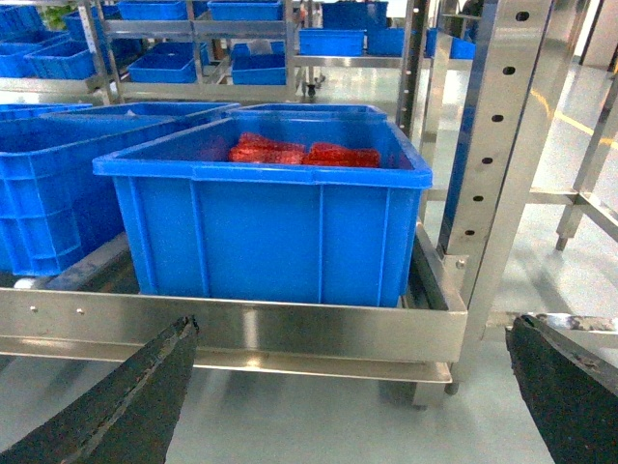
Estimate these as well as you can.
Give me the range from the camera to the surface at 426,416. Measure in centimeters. 70.5
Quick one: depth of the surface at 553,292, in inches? 40.1
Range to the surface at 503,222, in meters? 0.540
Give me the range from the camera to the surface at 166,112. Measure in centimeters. 120.0
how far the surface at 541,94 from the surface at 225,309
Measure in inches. 17.4
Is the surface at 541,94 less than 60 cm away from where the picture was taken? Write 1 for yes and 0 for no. 1
